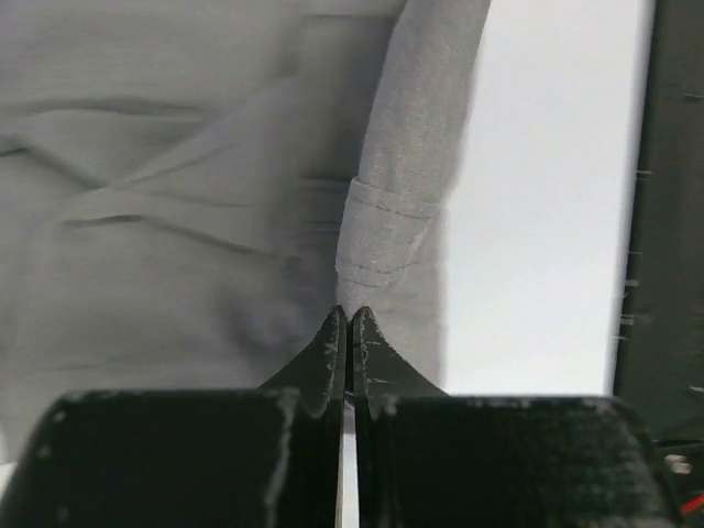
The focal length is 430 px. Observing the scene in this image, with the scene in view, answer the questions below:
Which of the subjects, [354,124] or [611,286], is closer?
[354,124]

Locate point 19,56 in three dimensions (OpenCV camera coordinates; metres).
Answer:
(-0.169, -0.102, 0.215)

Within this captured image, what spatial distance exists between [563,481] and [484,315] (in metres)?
0.28

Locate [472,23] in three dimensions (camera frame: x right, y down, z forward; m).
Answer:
(0.056, -0.116, 0.209)

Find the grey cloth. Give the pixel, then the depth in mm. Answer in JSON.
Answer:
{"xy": [166, 220], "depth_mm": 237}

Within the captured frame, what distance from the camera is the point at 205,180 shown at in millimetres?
235

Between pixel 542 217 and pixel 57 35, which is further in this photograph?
pixel 542 217

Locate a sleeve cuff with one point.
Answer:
(380, 237)

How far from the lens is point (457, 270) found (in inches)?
11.41

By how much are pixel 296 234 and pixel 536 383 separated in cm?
20.8

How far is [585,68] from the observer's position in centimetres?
27.7

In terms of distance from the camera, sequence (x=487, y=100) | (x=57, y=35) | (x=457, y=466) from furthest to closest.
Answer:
(x=487, y=100) > (x=57, y=35) > (x=457, y=466)

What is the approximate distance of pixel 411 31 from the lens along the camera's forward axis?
0.644 ft

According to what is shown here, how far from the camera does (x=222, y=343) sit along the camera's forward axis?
0.25m

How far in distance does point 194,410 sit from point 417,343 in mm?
263

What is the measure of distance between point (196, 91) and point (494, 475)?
241 mm

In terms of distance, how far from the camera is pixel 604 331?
0.32 m

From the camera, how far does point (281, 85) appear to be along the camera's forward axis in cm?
23.3

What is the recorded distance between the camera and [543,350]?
0.31m
